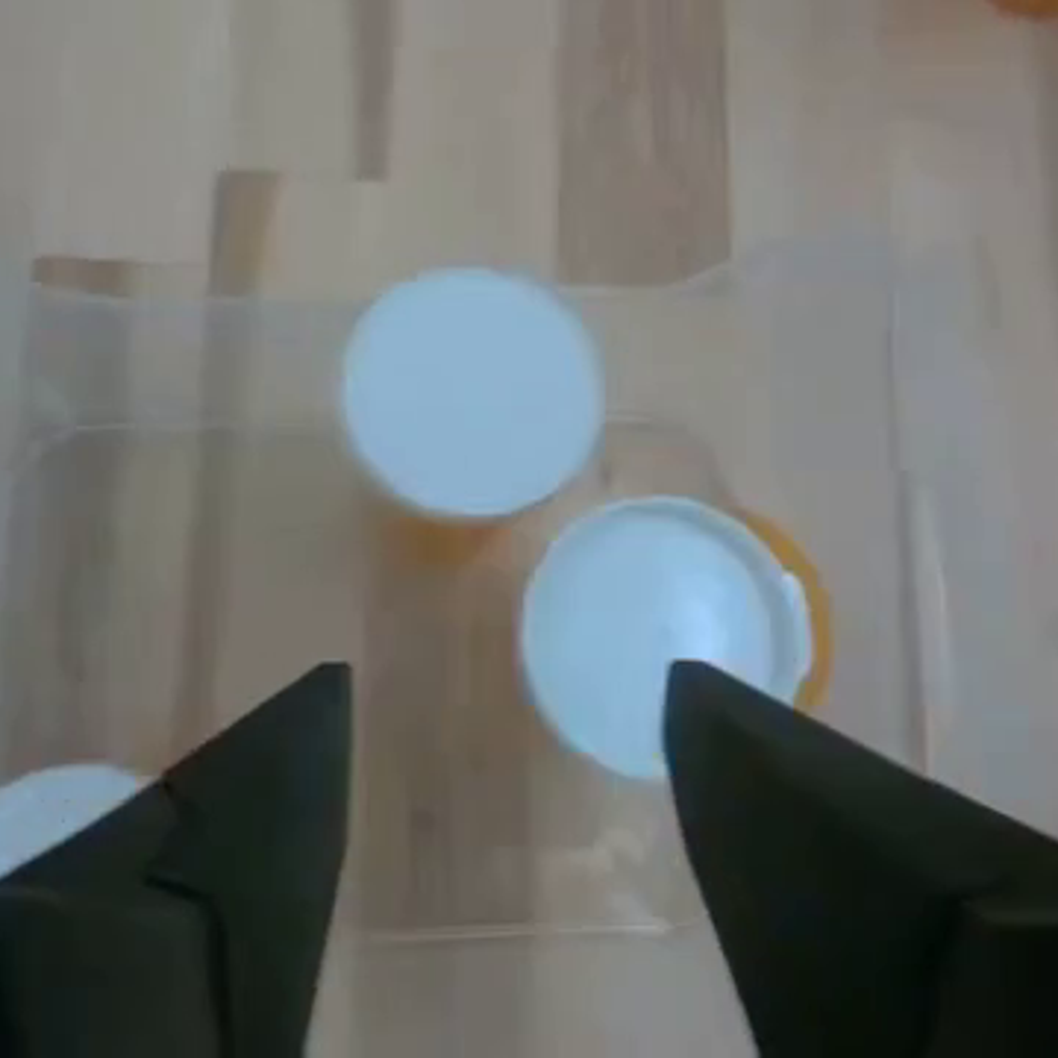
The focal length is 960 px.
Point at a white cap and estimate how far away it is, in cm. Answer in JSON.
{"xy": [471, 401], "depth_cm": 16.1}
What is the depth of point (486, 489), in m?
0.158
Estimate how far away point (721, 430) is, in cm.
23.8
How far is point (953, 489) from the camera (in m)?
0.239
